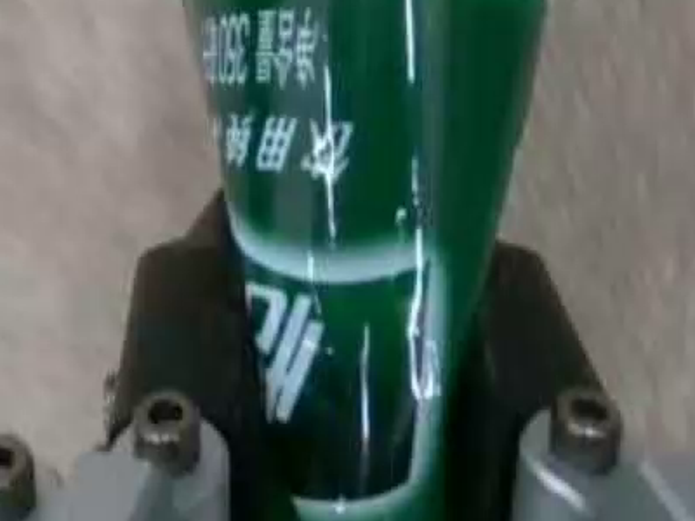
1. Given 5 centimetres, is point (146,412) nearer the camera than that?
no
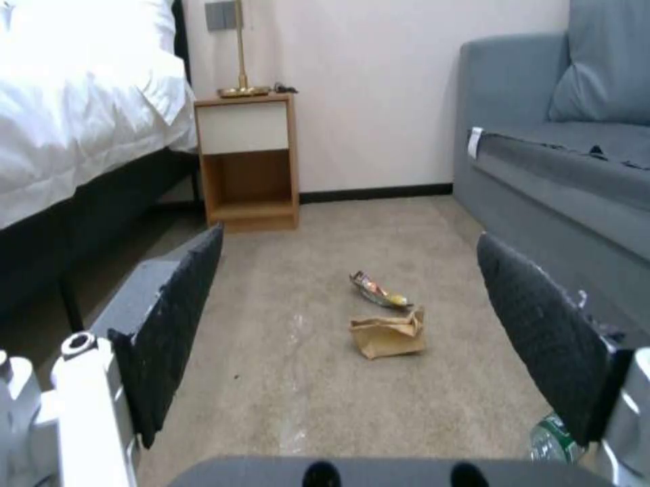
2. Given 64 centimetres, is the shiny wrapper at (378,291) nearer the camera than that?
no
